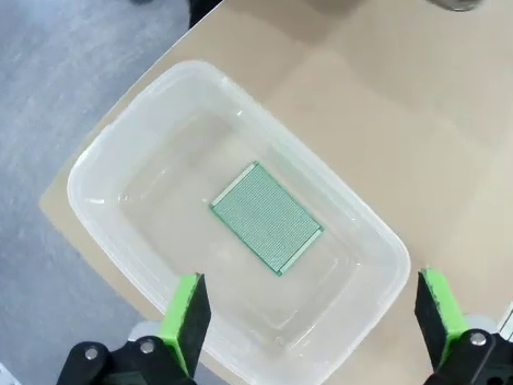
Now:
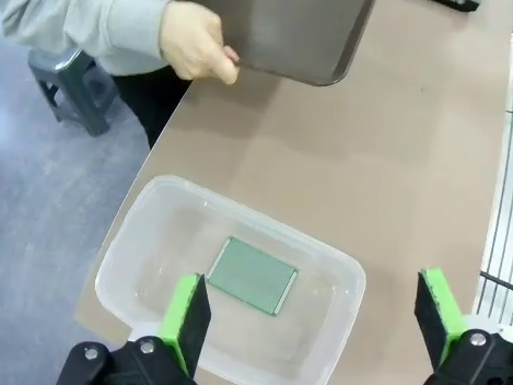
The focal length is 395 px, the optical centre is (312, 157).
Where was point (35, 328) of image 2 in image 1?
[12, 188]
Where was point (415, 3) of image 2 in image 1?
out of view
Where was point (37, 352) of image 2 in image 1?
[7, 213]
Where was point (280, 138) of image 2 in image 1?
[351, 63]
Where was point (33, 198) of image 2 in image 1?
[50, 52]
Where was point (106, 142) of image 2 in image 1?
[145, 14]
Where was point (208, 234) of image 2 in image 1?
[229, 150]
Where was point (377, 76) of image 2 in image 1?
[479, 34]
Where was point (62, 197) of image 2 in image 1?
[81, 58]
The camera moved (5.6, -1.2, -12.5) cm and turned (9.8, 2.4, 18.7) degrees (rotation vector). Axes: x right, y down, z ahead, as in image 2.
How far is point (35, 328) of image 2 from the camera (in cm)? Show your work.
Match in image 1: (12, 188)
Lens distortion: too large to triangulate
Depth ≈ 120.4 cm
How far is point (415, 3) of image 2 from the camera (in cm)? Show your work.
Match in image 1: out of view, so can't triangulate
Depth ≈ 83.4 cm
